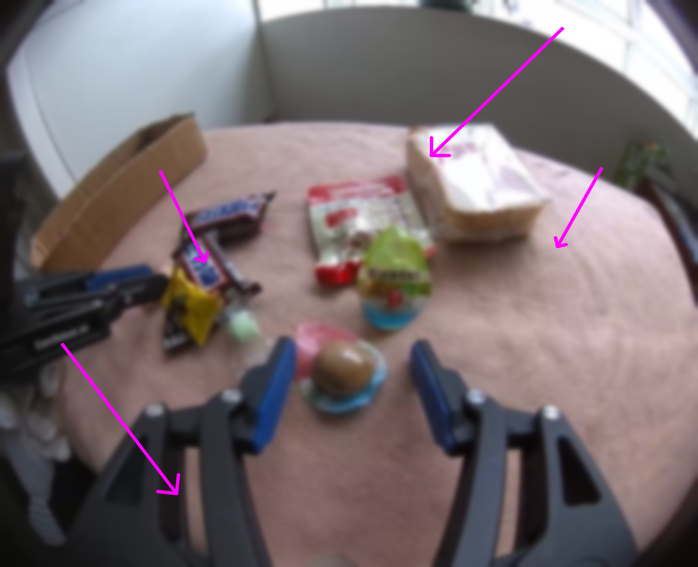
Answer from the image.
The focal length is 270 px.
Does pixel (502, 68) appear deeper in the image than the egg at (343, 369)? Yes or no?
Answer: yes
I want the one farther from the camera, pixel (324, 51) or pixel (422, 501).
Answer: pixel (324, 51)
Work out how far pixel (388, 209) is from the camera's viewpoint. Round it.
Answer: 7 inches
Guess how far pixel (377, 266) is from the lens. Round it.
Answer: 5 inches
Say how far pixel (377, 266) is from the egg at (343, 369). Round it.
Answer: 2 inches
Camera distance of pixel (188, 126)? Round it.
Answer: 9 inches
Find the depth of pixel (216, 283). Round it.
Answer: 5 inches
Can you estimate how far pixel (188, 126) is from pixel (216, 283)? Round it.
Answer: 9 inches
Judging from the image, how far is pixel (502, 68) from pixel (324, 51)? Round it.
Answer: 18 inches
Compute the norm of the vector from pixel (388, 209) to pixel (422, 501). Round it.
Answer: 7 inches
